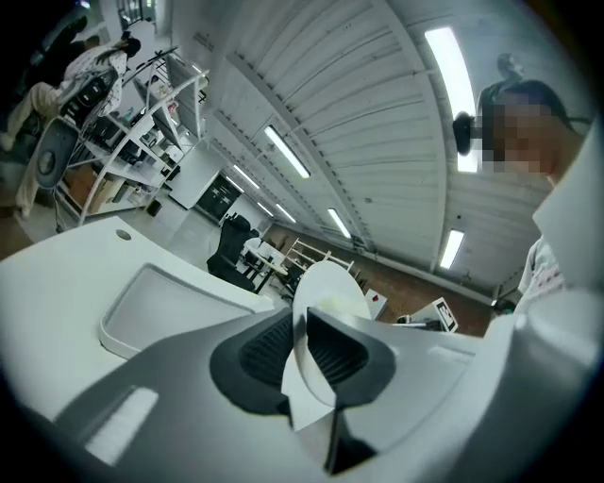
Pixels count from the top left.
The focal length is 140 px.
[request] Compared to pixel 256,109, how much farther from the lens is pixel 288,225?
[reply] 9.9 feet
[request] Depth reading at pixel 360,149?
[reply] 5.5 feet
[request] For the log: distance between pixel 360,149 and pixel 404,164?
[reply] 2.0 feet
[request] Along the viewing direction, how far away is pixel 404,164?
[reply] 4.6 feet
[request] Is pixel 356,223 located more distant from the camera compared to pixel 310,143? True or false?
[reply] true
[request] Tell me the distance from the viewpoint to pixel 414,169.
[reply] 4.5 feet
